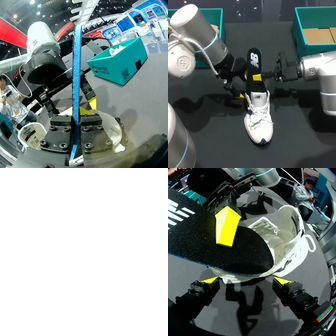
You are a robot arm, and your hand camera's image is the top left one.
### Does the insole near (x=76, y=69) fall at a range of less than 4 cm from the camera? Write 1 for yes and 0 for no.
0

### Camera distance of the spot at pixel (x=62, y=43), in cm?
226.8 cm

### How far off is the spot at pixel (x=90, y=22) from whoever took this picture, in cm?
557.7 cm

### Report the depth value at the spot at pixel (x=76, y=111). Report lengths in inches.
3.4 in

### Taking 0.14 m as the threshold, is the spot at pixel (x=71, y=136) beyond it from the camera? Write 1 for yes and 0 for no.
0

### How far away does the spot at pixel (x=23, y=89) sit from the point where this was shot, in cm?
206.9 cm

